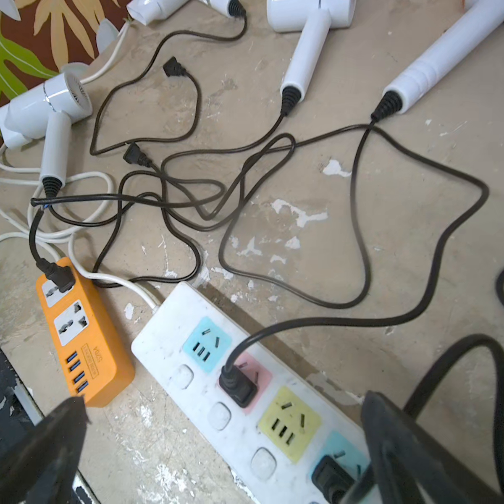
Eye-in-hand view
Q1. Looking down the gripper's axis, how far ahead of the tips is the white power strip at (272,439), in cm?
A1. 6.2cm

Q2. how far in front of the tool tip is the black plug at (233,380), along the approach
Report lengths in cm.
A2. 8.7cm

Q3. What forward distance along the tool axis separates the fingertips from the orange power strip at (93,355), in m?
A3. 0.135m

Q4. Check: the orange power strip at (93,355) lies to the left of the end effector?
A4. yes

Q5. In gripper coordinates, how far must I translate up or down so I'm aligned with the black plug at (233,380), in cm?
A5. 8.7cm down

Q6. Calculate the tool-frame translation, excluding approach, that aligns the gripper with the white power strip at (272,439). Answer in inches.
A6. 1.4in right and 4.5in down

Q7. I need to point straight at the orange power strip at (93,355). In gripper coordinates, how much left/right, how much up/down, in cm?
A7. 12.3cm left and 11.5cm down

